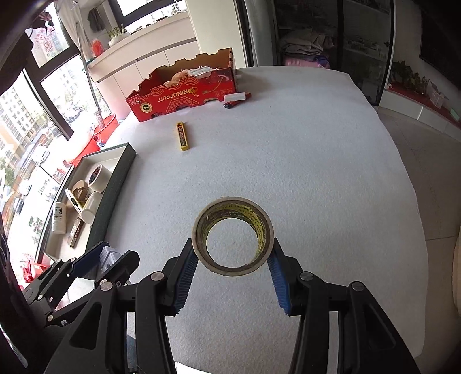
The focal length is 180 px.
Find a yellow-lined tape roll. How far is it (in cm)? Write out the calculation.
Pixel: (241, 208)
Edge pixels: (192, 236), (273, 236)
Size in pixels = 273 − 192 = 81 px
True size ≈ 4.5 cm
Distance = focal length × true size / size in pixels = 180 × 4.5 / 81 = 10.0 cm
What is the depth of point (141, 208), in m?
0.270
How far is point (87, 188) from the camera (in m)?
0.317
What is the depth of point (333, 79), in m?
0.394
